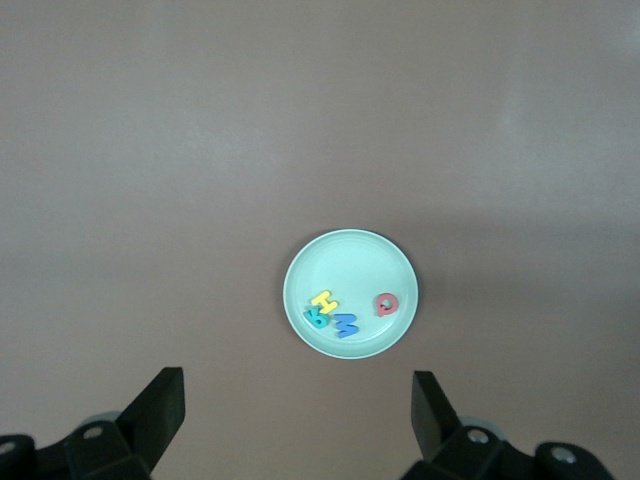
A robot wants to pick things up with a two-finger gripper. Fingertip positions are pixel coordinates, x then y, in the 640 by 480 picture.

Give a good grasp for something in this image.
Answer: [[305, 298], [344, 299]]

